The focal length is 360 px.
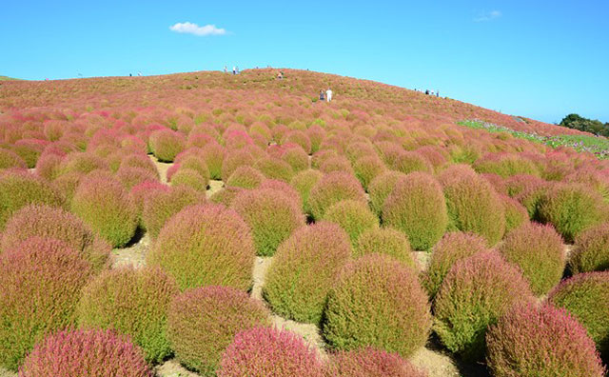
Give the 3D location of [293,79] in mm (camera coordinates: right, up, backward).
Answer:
(-1167, 11618, -38094)

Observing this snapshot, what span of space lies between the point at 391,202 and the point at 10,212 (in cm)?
511

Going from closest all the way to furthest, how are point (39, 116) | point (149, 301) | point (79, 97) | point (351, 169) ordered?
point (149, 301) < point (351, 169) < point (39, 116) < point (79, 97)

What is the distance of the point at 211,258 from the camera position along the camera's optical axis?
341 centimetres

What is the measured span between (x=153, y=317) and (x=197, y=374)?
1.84ft

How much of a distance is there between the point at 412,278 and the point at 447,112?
31.2 meters

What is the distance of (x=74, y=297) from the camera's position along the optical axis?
281cm

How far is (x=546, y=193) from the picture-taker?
6145 millimetres

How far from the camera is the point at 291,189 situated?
586 cm

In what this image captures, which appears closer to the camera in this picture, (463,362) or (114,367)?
(114,367)

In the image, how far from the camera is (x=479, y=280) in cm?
313

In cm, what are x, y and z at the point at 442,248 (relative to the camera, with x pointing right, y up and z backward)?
(146, -64, -379)

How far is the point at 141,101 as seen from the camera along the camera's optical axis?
2278cm

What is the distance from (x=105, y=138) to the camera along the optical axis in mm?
9633

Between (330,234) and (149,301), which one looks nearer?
(149,301)

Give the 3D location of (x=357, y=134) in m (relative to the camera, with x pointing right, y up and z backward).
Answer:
(1.82, 1.86, -12.34)

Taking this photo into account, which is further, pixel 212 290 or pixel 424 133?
pixel 424 133

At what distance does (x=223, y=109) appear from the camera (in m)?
16.8

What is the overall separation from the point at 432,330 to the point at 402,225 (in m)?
2.03

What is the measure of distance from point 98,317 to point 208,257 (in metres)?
1.02

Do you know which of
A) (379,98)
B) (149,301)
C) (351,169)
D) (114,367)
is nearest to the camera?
(114,367)

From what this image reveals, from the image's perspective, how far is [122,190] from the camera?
5.05m

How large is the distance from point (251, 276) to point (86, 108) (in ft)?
63.9
